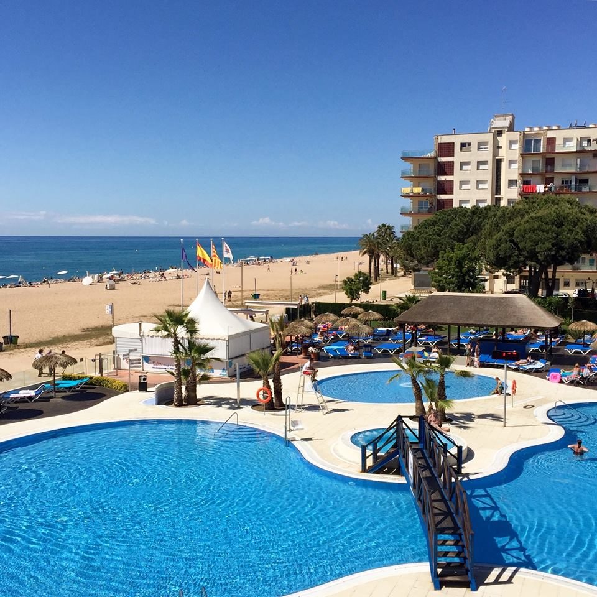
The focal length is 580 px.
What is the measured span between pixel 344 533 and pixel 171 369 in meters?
17.1

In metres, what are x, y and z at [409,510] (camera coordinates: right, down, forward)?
(2.71, 5.18, 14.24)

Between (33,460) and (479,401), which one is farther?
(479,401)

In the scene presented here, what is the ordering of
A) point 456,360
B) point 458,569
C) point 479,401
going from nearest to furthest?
point 458,569 < point 479,401 < point 456,360

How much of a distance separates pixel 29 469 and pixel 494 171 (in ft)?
214

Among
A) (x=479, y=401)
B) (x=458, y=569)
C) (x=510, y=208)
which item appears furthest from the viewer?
(x=510, y=208)

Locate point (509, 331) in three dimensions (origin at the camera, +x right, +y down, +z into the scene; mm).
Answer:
(13828, 2186, 38344)

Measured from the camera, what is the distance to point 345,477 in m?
15.8

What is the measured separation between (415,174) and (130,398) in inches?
2189

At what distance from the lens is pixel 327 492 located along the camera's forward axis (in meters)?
15.4

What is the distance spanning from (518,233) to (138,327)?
29669mm

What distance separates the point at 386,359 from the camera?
106 feet

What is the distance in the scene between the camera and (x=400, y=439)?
51.2ft

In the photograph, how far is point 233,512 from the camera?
1451 cm

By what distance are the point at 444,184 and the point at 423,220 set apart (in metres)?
6.65

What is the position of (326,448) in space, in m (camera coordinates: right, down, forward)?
(0.87, 4.62, 17.95)

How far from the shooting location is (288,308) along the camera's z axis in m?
42.8

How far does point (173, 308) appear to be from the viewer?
55250 millimetres

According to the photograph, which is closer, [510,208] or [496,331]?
[496,331]

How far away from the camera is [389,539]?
13.0 meters

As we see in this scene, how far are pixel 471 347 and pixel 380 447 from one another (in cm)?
1685

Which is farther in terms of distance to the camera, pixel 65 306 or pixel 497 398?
pixel 65 306

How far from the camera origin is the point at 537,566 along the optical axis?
38.5ft
